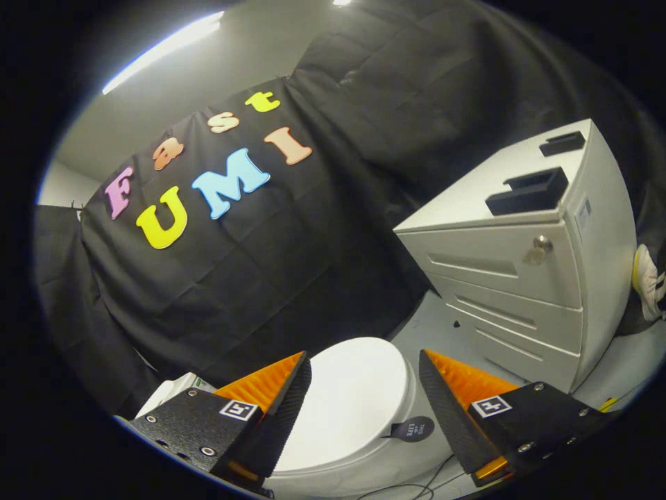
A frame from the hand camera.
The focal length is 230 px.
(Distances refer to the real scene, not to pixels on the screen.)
I'd like to know the distance between the spot at pixel x=234, y=205 and the spot at pixel x=526, y=244. Reply in plain English.
Somewhere around 43.3 inches.

I'd like to know the distance between the white drawer cabinet at x=528, y=278 and the spot at pixel x=404, y=387. Reply in plain English.
Somewhere around 8.5 inches.

I'd like to know the distance between the spot at pixel x=467, y=219 and the spot at pixel x=325, y=211. Reply in plain English.
Somewhere around 35.4 inches.

I'd like to know the distance between the spot at pixel x=434, y=266 and the spot at pixel x=253, y=346. Reply in plain English.
Somewhere around 35.2 inches.

